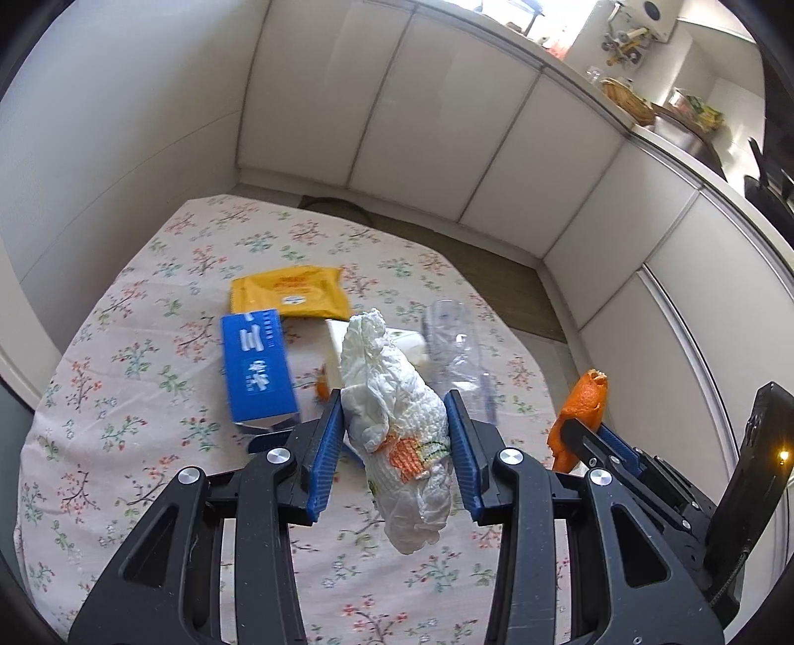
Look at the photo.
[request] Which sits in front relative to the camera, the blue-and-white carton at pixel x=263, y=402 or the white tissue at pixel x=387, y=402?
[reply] Closer: the white tissue
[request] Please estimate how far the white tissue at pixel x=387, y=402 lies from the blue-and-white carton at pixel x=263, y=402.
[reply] Around 15.8 centimetres, point to point.
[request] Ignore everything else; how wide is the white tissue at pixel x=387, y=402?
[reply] 3.6 centimetres wide.
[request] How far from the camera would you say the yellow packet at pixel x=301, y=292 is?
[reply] That's 32.5 centimetres.
